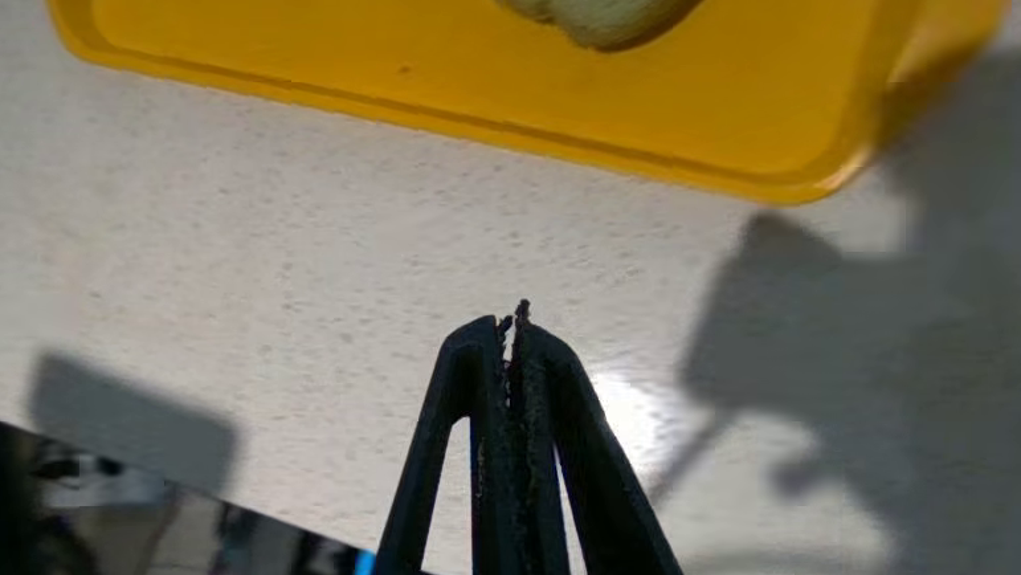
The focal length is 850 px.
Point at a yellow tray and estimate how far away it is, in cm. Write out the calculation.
Position in the image: (286, 7)
Endpoints: (84, 58), (966, 58)
Size in pixels = 966 − 84 = 882 px
Actual size ≈ 37.7 cm
Distance from the camera = focal length × actual size ÷ size in pixels = 850 × 37.7 ÷ 882 = 36.3 cm
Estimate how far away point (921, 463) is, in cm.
32.1
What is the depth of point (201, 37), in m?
0.404
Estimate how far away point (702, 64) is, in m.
0.331
